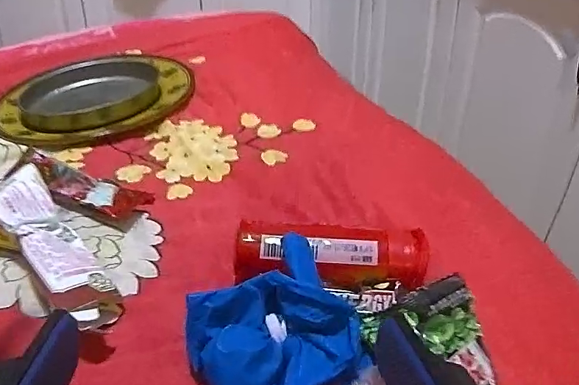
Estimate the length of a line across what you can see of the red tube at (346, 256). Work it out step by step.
True size ≈ 9.5 cm
Endpoints: (234, 251), (428, 260)
Size in the image = √((428 - 234)² + (260 - 251)²) = 194 px
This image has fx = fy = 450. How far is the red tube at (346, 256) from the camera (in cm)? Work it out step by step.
Distance = focal length · true size / size in the image = 450 · 9.5 / 194 = 22.0 cm
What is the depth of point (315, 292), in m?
0.171
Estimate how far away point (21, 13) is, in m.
1.356
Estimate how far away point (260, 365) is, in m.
0.163
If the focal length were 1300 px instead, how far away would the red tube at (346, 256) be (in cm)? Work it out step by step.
Distance = focal length · true size / size in the image = 1300 · 9.5 / 194 = 63.7 cm
